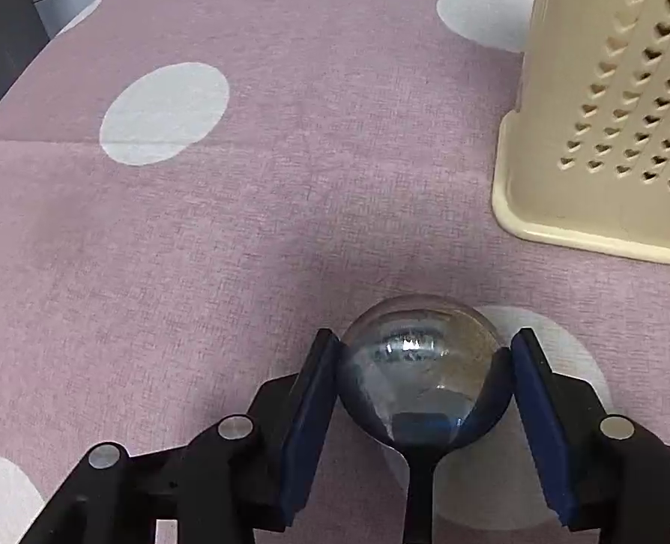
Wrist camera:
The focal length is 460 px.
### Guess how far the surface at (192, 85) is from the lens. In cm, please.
20.7 cm

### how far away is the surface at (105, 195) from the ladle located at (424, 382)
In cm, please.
15.4 cm

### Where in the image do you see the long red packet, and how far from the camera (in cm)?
No long red packet visible

